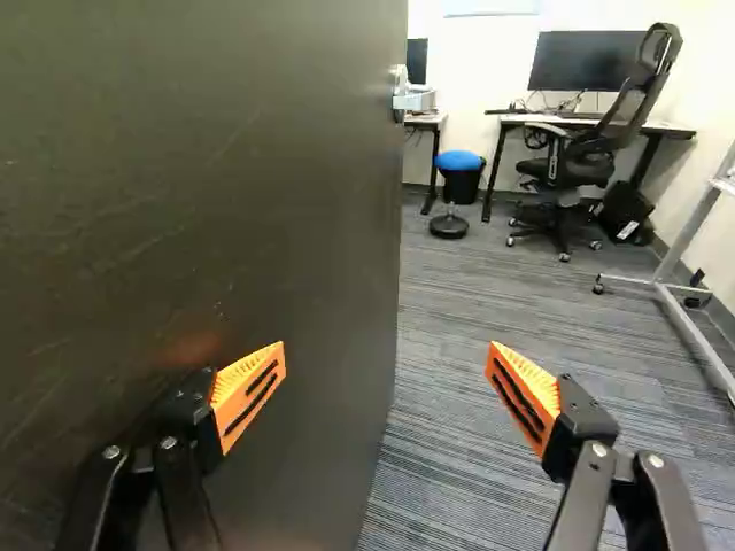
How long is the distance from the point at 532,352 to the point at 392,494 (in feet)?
2.79

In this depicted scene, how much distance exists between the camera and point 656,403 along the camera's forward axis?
1.03m

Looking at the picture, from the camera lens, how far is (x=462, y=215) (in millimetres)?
2492

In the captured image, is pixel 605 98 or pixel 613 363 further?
pixel 605 98

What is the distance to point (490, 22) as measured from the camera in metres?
2.10

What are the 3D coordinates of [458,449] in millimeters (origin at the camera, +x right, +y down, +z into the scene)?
(279, 556, 933)

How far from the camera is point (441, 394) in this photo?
109.6 centimetres

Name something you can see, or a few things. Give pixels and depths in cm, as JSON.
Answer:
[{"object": "office chair", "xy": [581, 149], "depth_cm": 152.9}, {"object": "blue-topped stool", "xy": [461, 163], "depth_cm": 180.0}]

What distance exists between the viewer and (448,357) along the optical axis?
1.24 metres

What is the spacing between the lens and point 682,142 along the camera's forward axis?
1.81 metres

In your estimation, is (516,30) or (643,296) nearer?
(643,296)

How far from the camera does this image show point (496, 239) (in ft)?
6.93

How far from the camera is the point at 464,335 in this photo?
1.34m

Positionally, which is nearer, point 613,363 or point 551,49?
point 613,363

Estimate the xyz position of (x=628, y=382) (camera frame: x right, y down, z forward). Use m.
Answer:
(1.039, 0.394, 1.109)

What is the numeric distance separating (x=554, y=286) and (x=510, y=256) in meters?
0.38

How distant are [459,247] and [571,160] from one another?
82.5 centimetres

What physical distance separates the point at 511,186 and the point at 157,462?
313.7 cm
